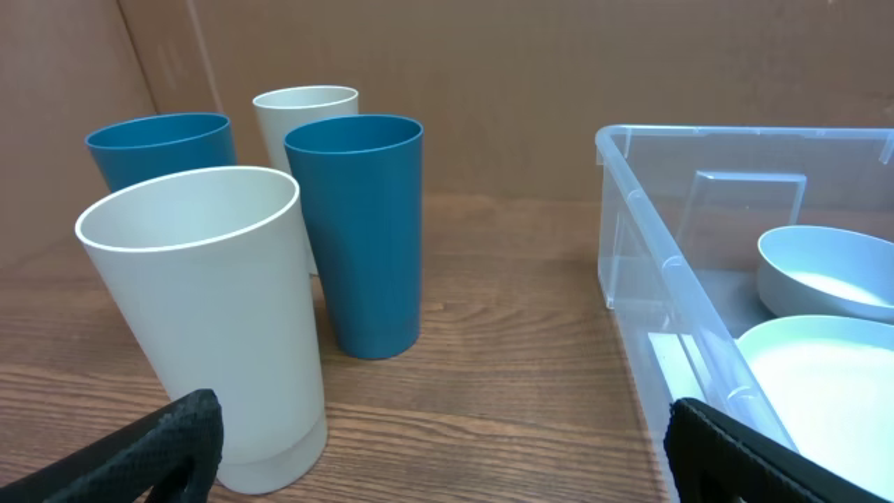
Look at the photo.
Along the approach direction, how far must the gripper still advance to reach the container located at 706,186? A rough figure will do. 314mm
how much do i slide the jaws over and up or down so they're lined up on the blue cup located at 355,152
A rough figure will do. left 52mm, up 10mm
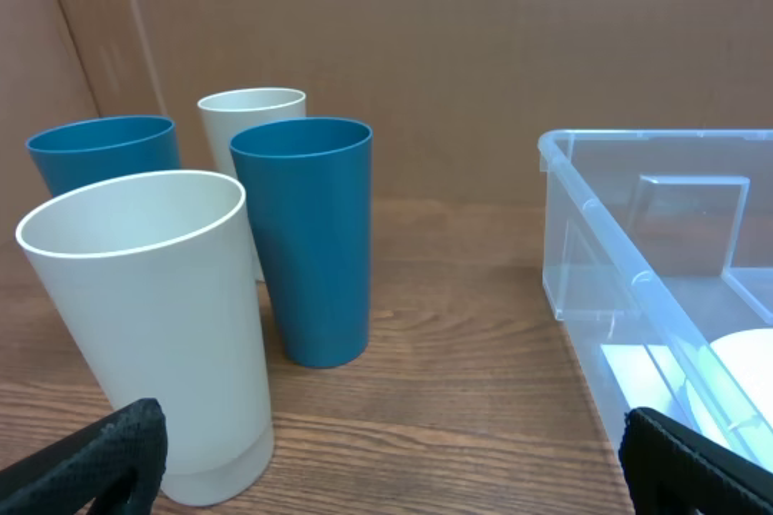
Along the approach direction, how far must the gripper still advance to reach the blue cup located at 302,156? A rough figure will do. 183mm
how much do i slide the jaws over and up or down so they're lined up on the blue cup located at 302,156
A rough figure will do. left 52mm, up 11mm
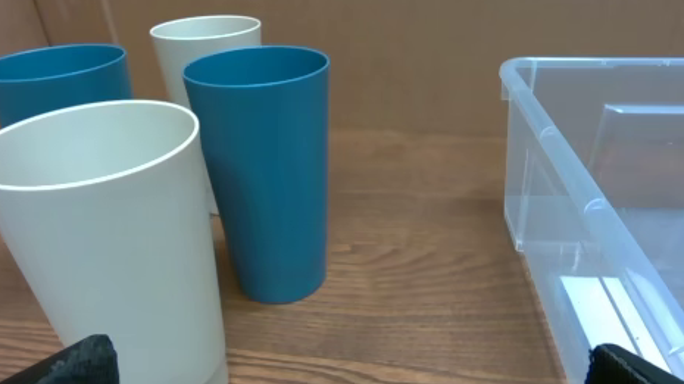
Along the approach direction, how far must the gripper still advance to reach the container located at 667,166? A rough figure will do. 312mm
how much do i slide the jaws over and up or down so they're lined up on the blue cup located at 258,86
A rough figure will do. left 52mm, up 11mm
